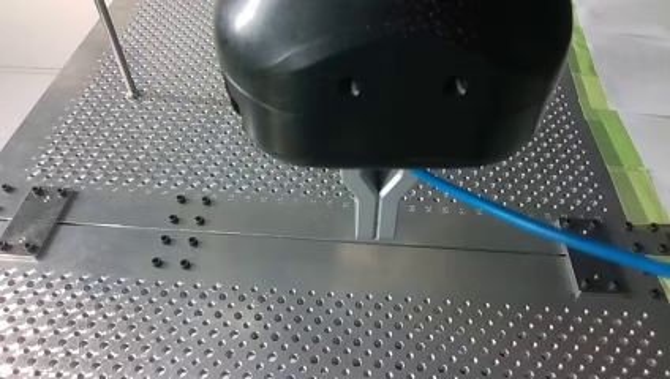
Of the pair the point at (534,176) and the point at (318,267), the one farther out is the point at (534,176).
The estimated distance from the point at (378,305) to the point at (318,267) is 3 in.
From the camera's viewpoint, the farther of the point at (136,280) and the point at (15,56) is the point at (15,56).
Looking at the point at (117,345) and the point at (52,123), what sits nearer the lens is the point at (117,345).
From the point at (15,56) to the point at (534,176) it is 58 in.
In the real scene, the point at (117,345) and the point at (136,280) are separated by 3 in, point to point.
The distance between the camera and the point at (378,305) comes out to 19 in.
